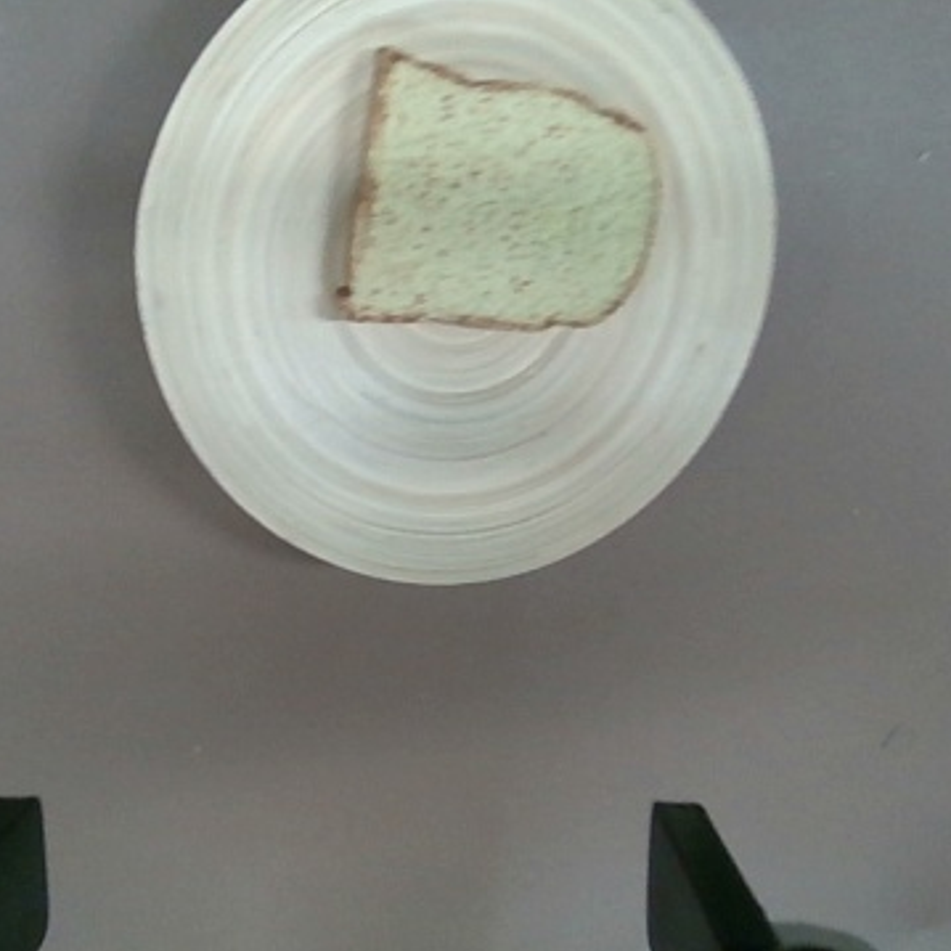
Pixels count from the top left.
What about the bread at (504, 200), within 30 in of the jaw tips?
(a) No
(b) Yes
b
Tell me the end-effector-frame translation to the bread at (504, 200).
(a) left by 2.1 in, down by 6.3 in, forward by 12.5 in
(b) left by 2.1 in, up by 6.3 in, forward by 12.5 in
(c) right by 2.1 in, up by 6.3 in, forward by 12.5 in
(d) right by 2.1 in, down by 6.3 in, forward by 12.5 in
c
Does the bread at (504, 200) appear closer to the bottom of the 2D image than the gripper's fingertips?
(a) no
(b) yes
a
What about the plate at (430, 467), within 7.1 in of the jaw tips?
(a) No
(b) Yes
a
